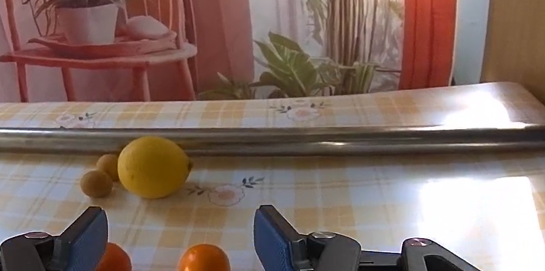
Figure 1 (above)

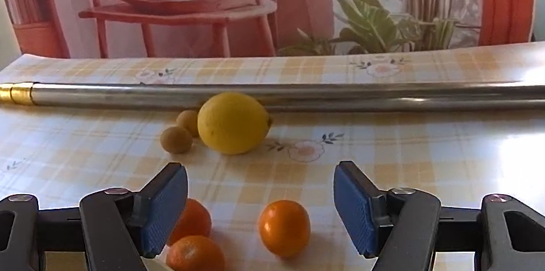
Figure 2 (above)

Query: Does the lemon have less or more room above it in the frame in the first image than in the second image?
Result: More
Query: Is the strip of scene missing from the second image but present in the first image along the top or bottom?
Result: Top
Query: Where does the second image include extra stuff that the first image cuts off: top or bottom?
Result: Bottom
